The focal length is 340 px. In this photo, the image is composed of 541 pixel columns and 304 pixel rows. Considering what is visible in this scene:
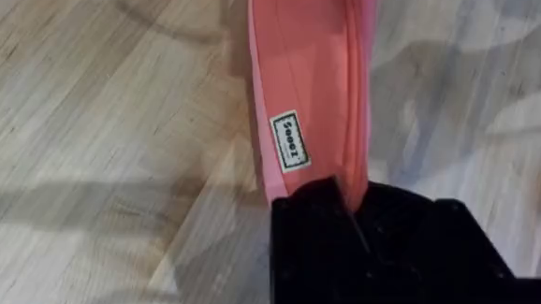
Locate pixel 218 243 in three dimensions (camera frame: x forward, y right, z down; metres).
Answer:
(0.232, -0.036, 0.063)

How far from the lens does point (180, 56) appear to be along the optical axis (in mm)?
249

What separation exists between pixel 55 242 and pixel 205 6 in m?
0.195

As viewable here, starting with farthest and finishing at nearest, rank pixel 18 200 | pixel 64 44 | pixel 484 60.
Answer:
pixel 484 60, pixel 64 44, pixel 18 200

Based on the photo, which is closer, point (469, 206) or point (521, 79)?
point (469, 206)

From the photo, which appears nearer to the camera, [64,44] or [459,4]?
[64,44]

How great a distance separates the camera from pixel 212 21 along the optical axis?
0.865ft

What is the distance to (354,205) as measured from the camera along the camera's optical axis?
0.175 m

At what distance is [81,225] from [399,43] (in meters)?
0.306

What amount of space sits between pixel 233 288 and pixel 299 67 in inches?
5.93

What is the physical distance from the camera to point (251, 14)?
0.229 m

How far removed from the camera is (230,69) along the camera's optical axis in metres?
0.261

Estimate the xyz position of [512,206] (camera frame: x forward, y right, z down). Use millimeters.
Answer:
(339, 238, 54)

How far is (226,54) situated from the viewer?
26.2cm

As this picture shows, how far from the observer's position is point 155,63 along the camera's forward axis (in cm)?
24.2

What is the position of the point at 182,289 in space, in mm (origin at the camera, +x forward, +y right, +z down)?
(218, -57, 89)

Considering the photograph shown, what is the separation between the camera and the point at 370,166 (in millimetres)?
289

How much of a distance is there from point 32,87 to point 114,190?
3.22 inches

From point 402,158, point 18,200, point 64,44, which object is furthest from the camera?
point 402,158

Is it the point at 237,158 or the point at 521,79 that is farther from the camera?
the point at 521,79

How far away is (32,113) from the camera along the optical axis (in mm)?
208

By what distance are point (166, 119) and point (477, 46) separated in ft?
1.091

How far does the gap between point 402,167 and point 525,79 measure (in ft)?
0.685
